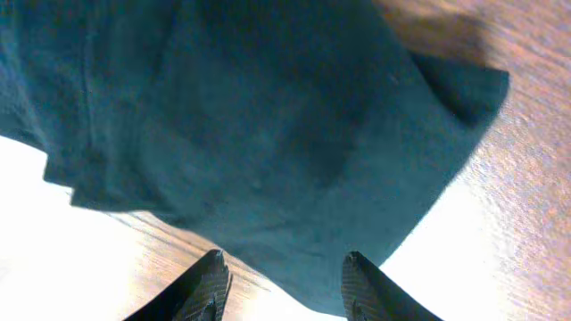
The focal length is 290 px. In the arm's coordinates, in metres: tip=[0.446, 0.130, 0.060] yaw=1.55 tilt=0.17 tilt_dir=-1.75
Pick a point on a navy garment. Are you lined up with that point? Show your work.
Navy garment: at (244, 116)
Spot straight below the gripper: (303, 178)
Gap right in the image ~ -0.031 m
Gap up in the image ~ 0.032 m
Image right, in the arm's axes = (cos(yaw), sin(yaw)) = (cos(1.55), sin(1.55)) = (0.021, 1.000)
Image up, in the arm's axes = (-sin(yaw), cos(yaw)) = (-1.000, 0.021)
Move = gap right * image right + gap up * image up = -0.031 * (0.021, 1.000) + 0.032 * (-1.000, 0.021) = (-0.033, -0.030) m
Target = tip + move = (0.446, 0.130) + (-0.033, -0.030) = (0.413, 0.100) m
Distance to move = sqrt((-0.033)**2 + (-0.030)**2) = 0.045 m
Lined up (within 0.02 m)? 0.045 >= 0.02, so no
